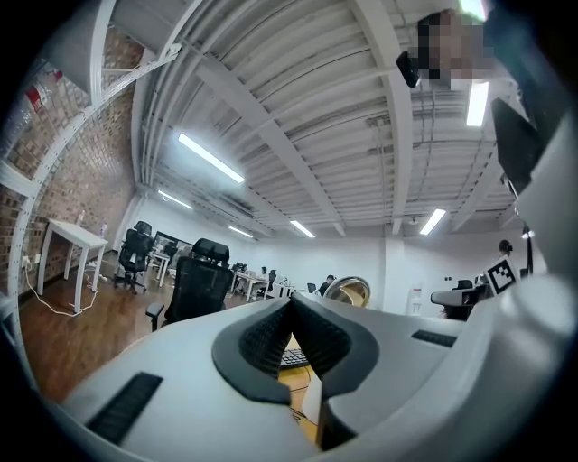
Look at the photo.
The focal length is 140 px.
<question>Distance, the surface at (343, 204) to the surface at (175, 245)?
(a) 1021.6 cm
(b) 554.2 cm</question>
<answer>(b) 554.2 cm</answer>
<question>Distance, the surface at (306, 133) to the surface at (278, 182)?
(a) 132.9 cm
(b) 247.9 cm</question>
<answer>(a) 132.9 cm</answer>
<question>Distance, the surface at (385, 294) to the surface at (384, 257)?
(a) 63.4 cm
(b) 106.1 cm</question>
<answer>(b) 106.1 cm</answer>
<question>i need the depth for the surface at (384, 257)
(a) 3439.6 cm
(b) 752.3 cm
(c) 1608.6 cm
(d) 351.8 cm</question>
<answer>(d) 351.8 cm</answer>
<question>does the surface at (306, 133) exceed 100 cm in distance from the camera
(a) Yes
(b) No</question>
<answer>(a) Yes</answer>
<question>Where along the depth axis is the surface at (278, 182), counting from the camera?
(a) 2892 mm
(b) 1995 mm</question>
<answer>(a) 2892 mm</answer>
